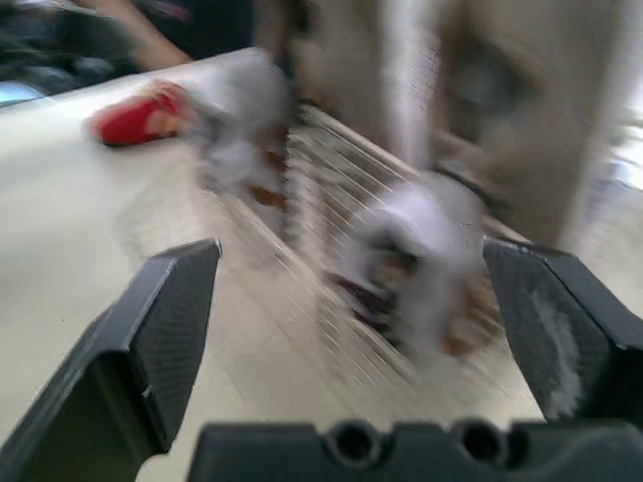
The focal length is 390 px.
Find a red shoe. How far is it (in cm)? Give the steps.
Location: (148, 115)
Opposite edges: (131, 98), (154, 139)
Apparent span = √((154 - 131)² + (139 - 98)²) = 47 px
True span ≈ 6.1 cm
Distance from the camera = focal length · true span / apparent span = 390 · 6.1 / 47 = 50.6 cm
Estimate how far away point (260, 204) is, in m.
0.277
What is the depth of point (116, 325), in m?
0.063
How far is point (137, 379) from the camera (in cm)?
6.2
